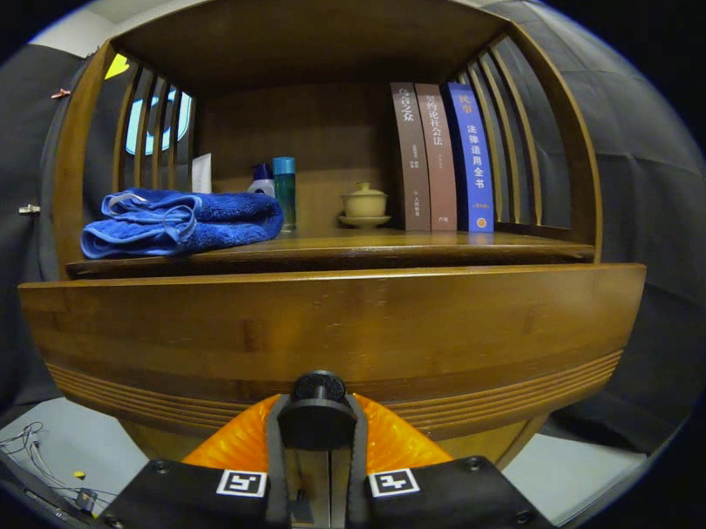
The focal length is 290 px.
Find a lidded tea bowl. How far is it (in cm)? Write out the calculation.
Position in the image: (364, 203)
Edges: (342, 205), (386, 205)
Span in the image = 386 - 342 = 44 px
Physical span ≈ 7.0 cm
Depth = focal length * physical span / span in the image = 290 * 7.0 / 44 = 46.1 cm
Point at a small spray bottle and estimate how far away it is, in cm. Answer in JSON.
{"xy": [261, 181], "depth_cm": 45.9}
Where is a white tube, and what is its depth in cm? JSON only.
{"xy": [201, 172], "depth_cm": 43.3}
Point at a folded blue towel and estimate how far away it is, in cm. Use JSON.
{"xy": [179, 220], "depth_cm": 20.8}
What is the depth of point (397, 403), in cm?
16.2
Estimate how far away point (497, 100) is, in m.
0.28
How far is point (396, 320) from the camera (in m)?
0.15
